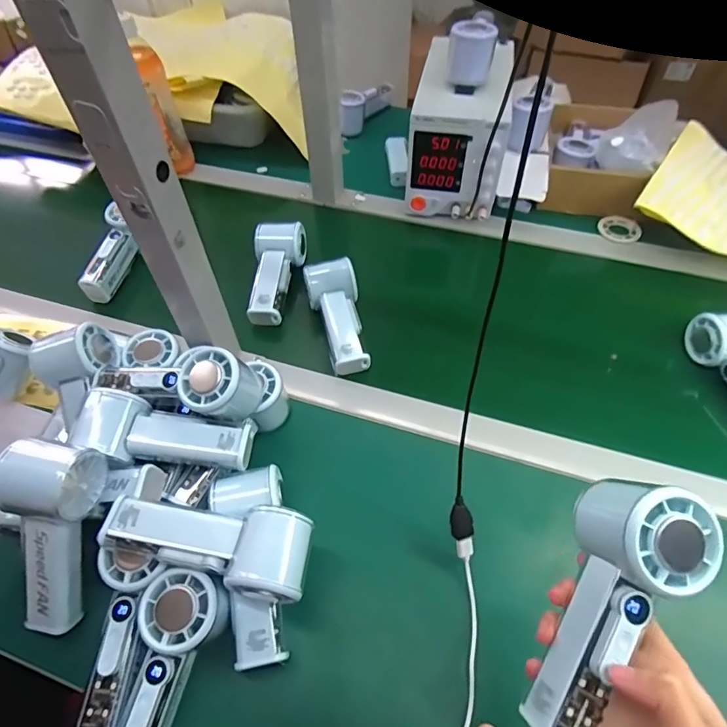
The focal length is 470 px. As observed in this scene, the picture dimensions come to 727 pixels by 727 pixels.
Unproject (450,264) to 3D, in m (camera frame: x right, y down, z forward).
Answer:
(0.145, -0.165, 0.787)

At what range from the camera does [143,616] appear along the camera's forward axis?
34.5cm

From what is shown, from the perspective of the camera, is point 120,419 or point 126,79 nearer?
point 126,79

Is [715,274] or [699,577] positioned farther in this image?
[715,274]

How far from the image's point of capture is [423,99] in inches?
24.42

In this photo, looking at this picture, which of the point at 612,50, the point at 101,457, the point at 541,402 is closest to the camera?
the point at 101,457

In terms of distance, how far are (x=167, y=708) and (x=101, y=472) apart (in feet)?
0.595

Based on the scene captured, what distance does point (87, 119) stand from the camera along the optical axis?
31.9 cm

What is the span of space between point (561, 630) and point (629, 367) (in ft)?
2.236

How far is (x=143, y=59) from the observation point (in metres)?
0.668

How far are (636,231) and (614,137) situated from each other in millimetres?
138

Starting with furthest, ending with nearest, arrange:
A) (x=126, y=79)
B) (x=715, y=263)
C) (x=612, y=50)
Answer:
(x=612, y=50) → (x=715, y=263) → (x=126, y=79)

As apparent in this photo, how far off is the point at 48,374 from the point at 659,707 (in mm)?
520

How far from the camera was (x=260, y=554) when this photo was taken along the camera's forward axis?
1.144 ft

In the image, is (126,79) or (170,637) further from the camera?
(170,637)

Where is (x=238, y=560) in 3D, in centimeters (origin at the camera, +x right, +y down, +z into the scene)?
(-9.2, 14.4, 34.6)

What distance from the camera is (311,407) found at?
513mm

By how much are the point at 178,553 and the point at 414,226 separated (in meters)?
0.576

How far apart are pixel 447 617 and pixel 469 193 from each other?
53.0 cm

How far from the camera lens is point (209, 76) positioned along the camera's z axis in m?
0.753

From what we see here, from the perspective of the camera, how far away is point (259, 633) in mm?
362

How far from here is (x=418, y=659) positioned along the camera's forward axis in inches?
15.03

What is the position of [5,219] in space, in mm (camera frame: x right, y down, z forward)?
(-670, -271, 885)
